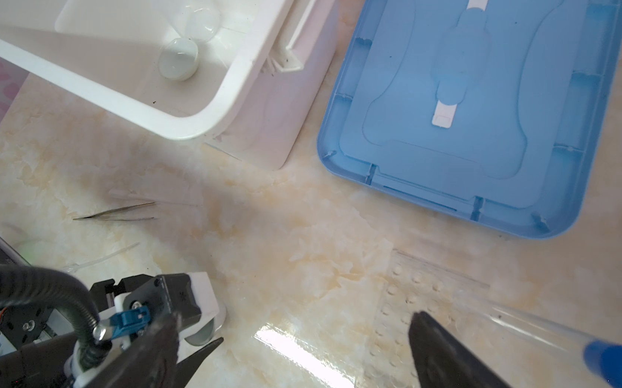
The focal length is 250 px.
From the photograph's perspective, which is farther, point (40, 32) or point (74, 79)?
point (40, 32)

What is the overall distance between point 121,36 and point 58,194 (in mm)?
252

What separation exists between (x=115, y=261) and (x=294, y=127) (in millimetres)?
300

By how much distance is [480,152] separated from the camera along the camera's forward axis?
266 millimetres

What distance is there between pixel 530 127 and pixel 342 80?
19.6 cm

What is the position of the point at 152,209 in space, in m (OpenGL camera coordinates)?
(-0.220, -0.020, -0.331)

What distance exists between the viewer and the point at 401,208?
27.4 cm

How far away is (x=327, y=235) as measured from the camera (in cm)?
28.3

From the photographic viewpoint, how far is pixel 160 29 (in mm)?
365

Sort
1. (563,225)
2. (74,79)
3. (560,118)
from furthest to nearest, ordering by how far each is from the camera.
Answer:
(560,118) → (563,225) → (74,79)

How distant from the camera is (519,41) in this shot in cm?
27.8

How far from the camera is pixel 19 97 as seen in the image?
0.428 meters

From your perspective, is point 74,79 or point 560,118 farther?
point 560,118

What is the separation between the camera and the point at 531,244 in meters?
0.249

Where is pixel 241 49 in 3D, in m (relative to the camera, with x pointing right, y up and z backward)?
(-0.040, 0.078, -0.139)

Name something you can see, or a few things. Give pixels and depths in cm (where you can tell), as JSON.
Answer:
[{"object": "blue cap", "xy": [621, 369]}, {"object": "clear beaker", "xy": [200, 19]}, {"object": "thin metal tweezers", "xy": [116, 212], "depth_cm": 34.1}, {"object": "flat blue lid", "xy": [479, 95], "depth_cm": 27.5}]

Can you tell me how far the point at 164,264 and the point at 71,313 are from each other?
0.232 metres

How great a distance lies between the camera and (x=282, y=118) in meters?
0.237
